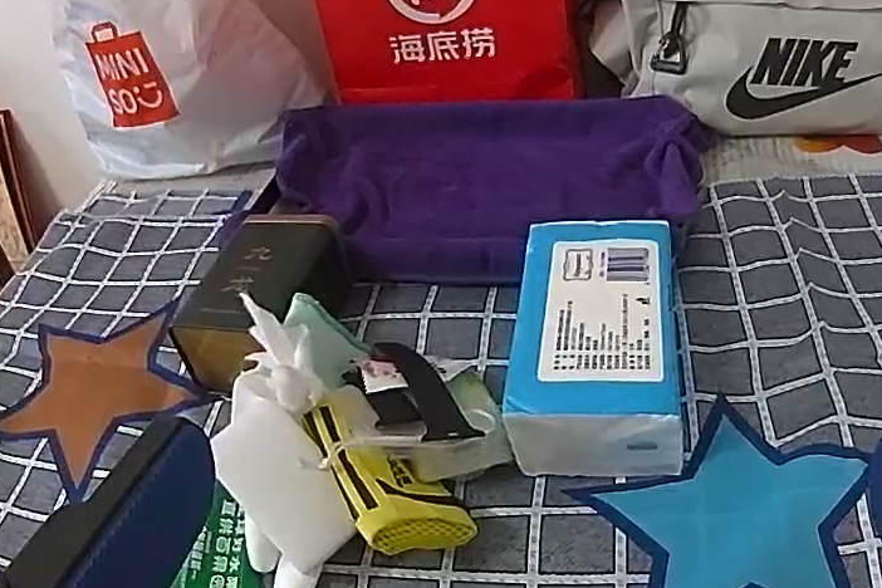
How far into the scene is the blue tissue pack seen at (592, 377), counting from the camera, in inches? 15.2in
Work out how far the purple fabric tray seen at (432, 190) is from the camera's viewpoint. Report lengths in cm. 64.6cm
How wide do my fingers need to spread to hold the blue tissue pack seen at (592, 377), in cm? 8.9cm
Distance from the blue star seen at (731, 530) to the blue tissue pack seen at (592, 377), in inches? 4.2in
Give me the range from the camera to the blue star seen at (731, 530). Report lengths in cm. 35.7cm
